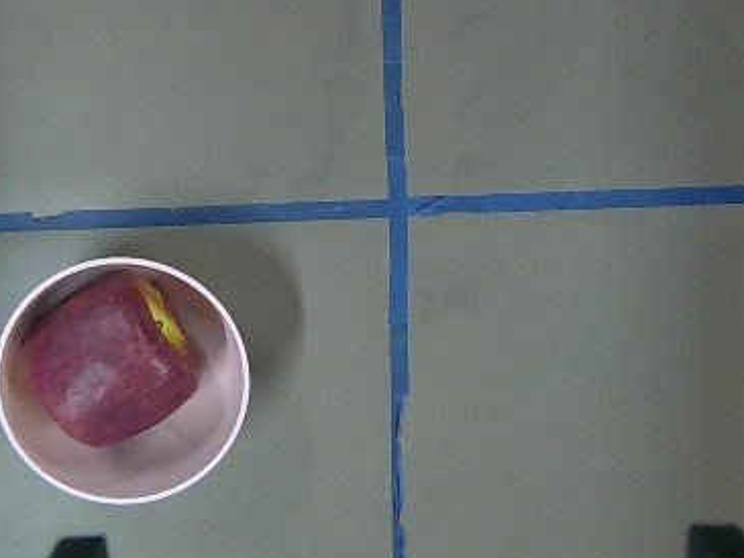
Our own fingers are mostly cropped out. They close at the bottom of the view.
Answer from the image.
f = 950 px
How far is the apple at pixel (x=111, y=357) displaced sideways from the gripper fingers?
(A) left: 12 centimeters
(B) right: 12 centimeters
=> A
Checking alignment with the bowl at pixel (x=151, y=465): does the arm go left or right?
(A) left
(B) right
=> A
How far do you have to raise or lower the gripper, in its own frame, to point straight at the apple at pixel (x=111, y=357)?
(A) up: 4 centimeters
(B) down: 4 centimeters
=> B
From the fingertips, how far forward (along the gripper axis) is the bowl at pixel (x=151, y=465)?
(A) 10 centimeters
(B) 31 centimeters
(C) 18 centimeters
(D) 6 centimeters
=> B
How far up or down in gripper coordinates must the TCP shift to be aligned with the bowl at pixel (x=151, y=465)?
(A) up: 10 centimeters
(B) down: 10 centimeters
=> B
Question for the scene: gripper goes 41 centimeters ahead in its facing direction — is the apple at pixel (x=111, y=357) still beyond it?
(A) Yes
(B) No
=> B
